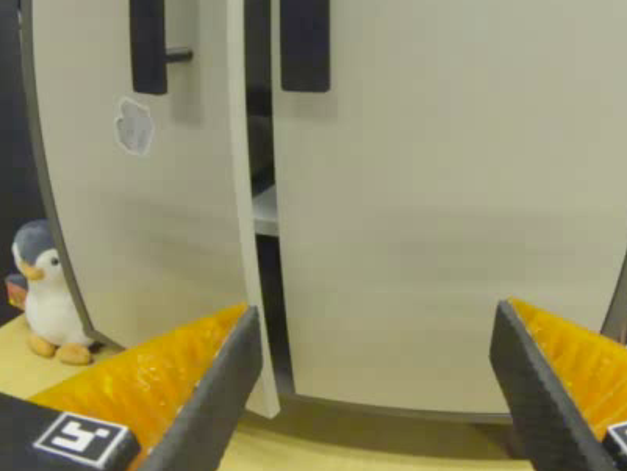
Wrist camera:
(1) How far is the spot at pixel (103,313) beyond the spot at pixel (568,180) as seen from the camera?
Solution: 19.2 centimeters
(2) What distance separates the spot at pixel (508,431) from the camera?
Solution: 50.8 centimeters
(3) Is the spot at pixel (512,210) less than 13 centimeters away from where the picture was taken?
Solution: No
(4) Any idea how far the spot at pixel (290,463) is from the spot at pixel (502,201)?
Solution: 39.5 centimeters
